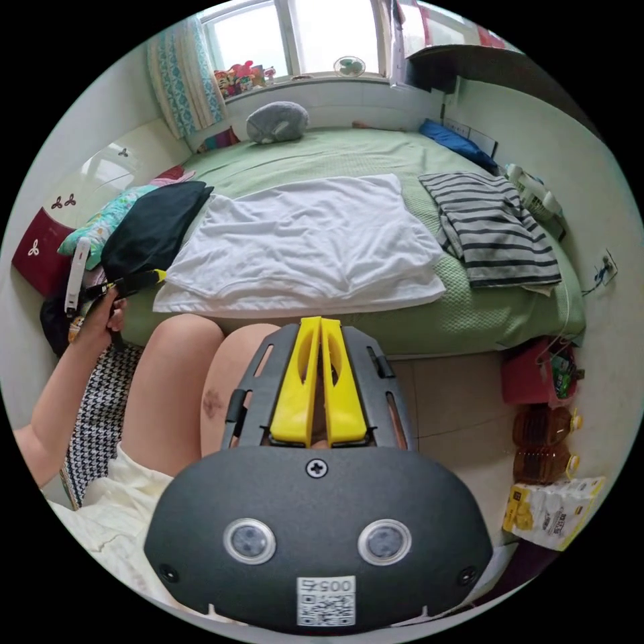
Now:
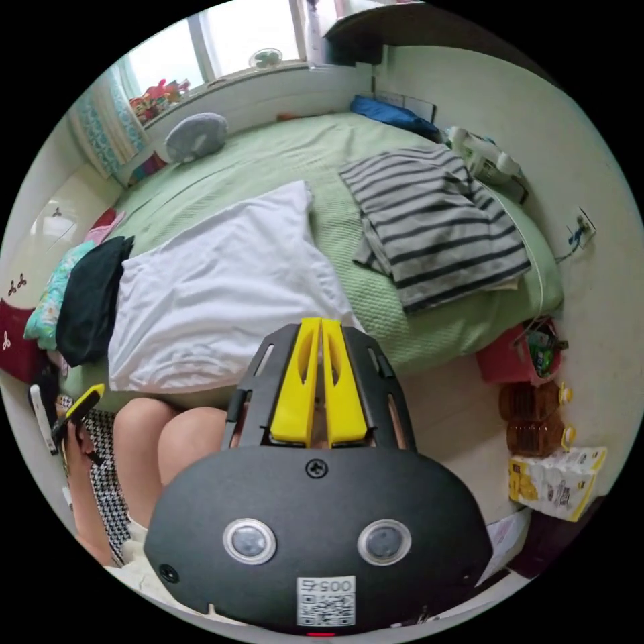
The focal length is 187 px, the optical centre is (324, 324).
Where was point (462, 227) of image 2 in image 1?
[514, 237]
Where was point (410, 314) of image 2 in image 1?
[474, 288]
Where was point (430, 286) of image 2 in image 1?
[490, 271]
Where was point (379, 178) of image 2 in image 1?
[455, 190]
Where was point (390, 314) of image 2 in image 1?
[459, 285]
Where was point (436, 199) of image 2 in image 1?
[497, 213]
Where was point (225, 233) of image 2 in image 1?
[323, 198]
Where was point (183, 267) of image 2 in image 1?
[277, 214]
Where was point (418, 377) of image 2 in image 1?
[446, 382]
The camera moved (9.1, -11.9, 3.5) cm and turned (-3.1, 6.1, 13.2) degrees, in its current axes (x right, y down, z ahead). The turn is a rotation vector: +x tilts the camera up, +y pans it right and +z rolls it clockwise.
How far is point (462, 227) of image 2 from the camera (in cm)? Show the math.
Same point in image 1: (514, 237)
Lens distortion: too large to triangulate
Depth ~ 22.7 cm
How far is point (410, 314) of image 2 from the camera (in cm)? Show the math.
Same point in image 1: (474, 288)
Lens distortion: too large to triangulate
Depth ~ 25.5 cm
